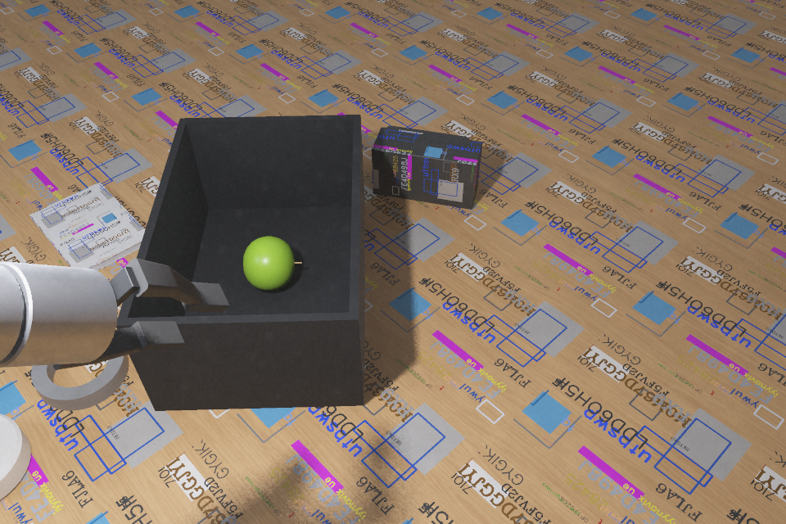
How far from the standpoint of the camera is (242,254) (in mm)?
1062

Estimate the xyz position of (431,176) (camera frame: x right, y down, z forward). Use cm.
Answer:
(6.1, -13.3, 110.2)

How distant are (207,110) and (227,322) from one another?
0.69 meters

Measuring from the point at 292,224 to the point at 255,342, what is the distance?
0.35 meters

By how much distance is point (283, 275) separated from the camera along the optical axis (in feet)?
3.19

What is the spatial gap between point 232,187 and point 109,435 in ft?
1.37

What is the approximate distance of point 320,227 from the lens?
110.1 cm

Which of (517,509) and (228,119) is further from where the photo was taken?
(228,119)

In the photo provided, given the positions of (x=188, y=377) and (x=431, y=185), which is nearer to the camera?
(x=188, y=377)

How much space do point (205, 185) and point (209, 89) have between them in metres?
0.36

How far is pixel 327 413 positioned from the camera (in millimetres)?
874

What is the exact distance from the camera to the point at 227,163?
1.07 metres

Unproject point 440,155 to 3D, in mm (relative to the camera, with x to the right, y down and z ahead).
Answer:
(73, -162, 1080)

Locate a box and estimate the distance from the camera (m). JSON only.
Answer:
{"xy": [426, 167], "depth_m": 1.092}

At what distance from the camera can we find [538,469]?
82.1cm

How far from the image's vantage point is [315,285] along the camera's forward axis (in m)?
1.02

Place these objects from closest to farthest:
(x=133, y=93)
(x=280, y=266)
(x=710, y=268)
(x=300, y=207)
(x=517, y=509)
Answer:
(x=517, y=509) < (x=280, y=266) < (x=710, y=268) < (x=300, y=207) < (x=133, y=93)

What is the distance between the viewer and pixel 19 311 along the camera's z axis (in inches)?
15.28
